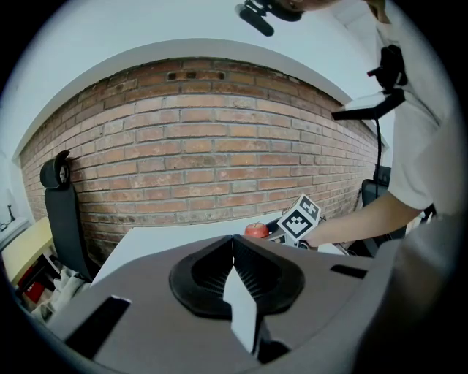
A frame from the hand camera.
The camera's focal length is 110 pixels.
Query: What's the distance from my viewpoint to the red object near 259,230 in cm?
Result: roughly 31.3 cm
